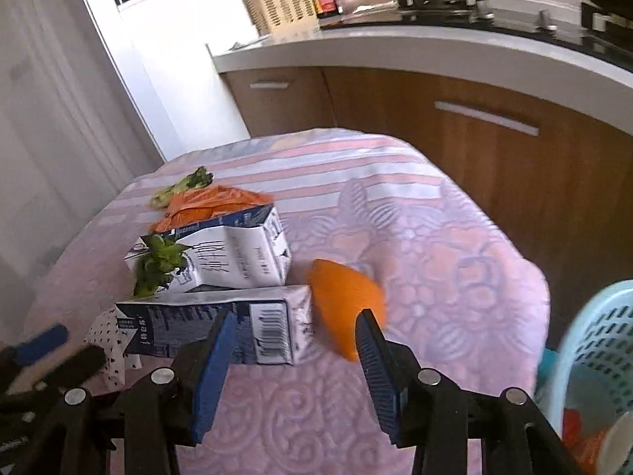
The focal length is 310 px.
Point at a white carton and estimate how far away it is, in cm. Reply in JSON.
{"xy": [224, 259], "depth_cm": 22.2}
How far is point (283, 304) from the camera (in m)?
0.158
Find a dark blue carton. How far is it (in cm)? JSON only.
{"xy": [178, 326], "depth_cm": 17.8}
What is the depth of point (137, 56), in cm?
56.5
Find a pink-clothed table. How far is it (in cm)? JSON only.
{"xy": [299, 444], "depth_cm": 15.5}
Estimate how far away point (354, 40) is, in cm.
36.6
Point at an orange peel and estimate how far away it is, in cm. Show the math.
Location: (346, 304)
Edges: (321, 318), (381, 288)
Size in the image = √((381 - 321)² + (318 - 288)²) = 67 px
Physical size ≈ 4.3 cm
Depth = focal length × physical size / size in the image = 310 × 4.3 / 67 = 19.9 cm
